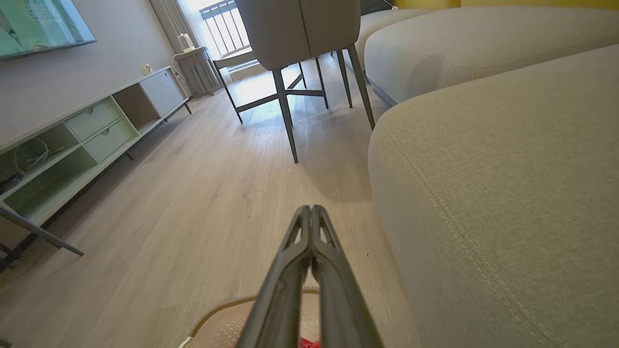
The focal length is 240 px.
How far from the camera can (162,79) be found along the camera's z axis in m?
2.248

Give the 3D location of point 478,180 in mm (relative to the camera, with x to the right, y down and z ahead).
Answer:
(186, 9, 262)

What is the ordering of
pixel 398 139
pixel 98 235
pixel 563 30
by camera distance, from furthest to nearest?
pixel 98 235 → pixel 563 30 → pixel 398 139

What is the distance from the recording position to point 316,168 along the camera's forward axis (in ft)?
3.432

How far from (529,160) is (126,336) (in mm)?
974

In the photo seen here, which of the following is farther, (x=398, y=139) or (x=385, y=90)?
(x=385, y=90)

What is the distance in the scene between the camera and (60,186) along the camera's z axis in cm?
138.0

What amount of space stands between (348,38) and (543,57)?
598 mm

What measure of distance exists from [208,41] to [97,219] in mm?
2910

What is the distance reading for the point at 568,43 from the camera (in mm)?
526

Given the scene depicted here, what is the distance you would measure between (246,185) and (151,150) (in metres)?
1.411

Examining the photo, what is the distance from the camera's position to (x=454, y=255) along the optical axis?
0.240 m

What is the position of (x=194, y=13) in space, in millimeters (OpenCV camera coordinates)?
(-1514, -2108, 3140)

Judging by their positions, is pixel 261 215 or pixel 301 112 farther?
pixel 301 112

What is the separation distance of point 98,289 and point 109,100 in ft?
4.536

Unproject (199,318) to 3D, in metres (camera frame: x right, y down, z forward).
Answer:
(-0.290, 0.389, 0.630)

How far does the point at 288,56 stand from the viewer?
0.920 metres

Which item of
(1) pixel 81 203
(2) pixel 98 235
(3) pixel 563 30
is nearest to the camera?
(3) pixel 563 30

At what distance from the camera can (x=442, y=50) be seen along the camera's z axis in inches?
28.04

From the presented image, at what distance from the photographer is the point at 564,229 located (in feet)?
0.607

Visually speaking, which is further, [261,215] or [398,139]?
[261,215]

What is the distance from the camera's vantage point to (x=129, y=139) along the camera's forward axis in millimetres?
1741

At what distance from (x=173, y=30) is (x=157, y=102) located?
1.720 m
